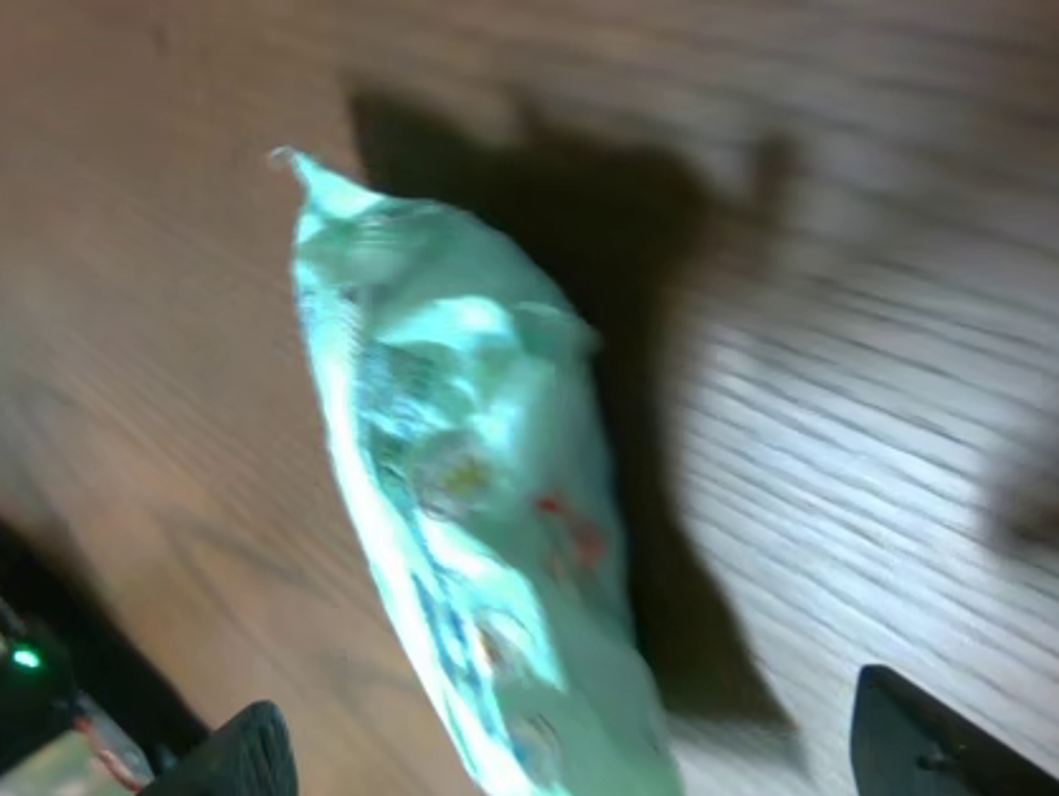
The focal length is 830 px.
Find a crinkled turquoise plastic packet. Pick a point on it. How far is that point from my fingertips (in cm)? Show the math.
Where the fingertips would meet: pixel (545, 754), depth ~ 9.5 cm
Crinkled turquoise plastic packet: pixel (449, 343), depth ~ 11.1 cm
Ahead = object depth - fingertip depth = 11.1 - 9.5 = 1.6 cm
Right of the fingertips ~ -1.3 cm
Down from the fingertips ~ -5.0 cm
Straight-line distance = sqrt(ahead**2 + right**2 + down**2) = sqrt(1.6**2 + (-1.3)**2 + (-5.0)**2) = 5.4 cm
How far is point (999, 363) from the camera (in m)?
0.089
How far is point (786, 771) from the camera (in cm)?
14.4
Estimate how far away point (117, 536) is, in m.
0.352
